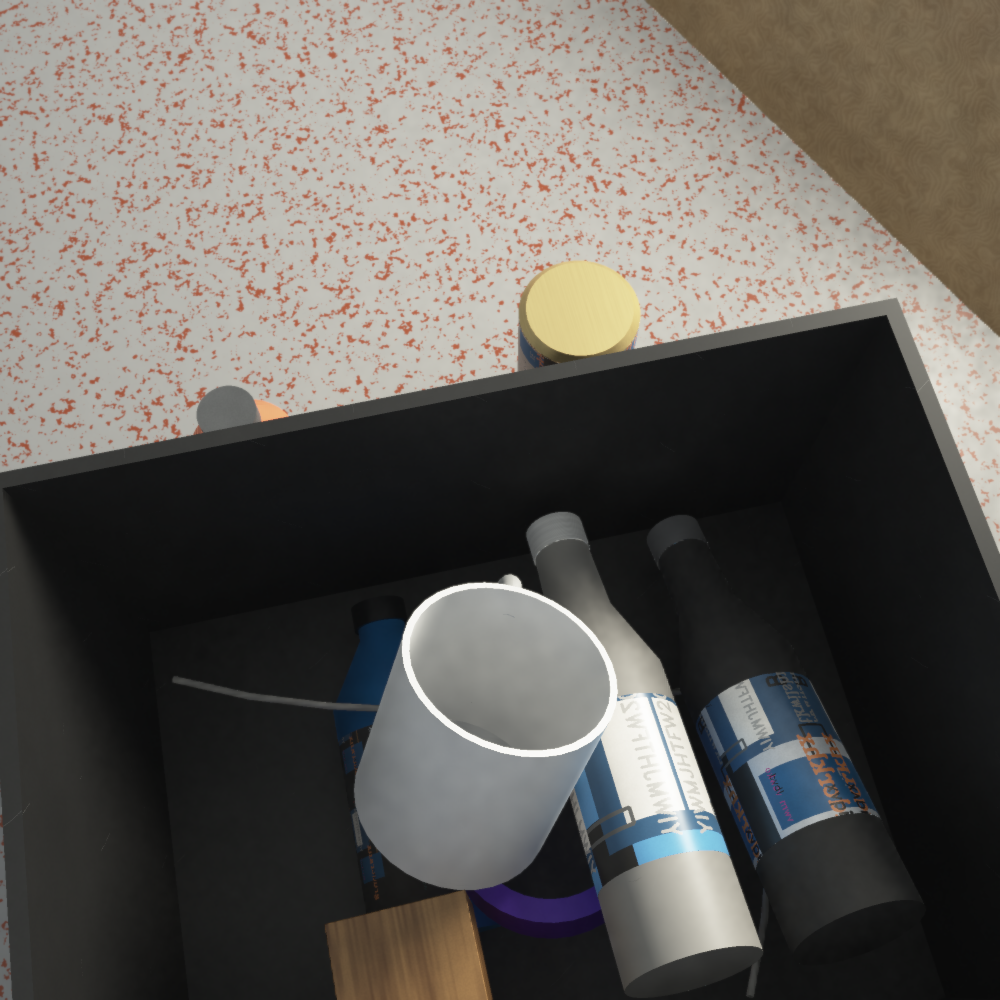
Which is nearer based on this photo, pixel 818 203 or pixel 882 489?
pixel 882 489

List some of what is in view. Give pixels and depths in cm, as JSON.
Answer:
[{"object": "mug", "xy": [497, 695], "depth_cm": 55.8}]

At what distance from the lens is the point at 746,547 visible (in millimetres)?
708

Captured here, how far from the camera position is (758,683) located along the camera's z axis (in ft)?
1.810

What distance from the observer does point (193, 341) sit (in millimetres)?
767

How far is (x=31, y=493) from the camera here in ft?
1.638

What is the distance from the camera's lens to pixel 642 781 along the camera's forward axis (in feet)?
1.666

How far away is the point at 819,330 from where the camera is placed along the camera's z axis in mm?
518

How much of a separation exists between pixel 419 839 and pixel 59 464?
217 mm

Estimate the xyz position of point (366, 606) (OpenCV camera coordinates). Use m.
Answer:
(-0.073, 0.058, 0.646)

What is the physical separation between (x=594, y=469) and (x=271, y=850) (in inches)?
10.71

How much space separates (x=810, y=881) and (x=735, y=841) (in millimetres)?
152

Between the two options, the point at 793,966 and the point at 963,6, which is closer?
the point at 793,966

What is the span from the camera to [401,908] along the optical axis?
19.97 inches

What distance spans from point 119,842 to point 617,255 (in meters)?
0.478

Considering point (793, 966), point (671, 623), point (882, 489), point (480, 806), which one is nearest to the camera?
point (480, 806)

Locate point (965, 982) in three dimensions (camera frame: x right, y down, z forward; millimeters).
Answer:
(230, 238, 582)

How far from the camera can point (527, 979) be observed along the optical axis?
0.617 m
